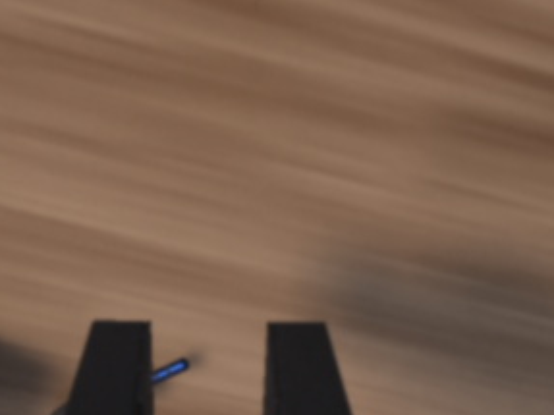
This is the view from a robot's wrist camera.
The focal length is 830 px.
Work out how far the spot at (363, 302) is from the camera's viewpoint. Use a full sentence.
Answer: The distance between the lens and the spot at (363, 302) is 20.3 centimeters.
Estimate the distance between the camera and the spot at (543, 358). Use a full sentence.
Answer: In this image, the depth of the spot at (543, 358) is roughly 21.3 centimeters.
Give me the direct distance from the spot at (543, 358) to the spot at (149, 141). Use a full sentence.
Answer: The vector from the spot at (543, 358) to the spot at (149, 141) has a length of 11.2 centimeters.
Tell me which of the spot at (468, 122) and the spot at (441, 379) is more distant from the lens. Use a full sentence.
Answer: Comparing the spot at (468, 122) with the spot at (441, 379), the object at greater depth is the spot at (441, 379).
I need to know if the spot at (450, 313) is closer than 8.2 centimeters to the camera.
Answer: no
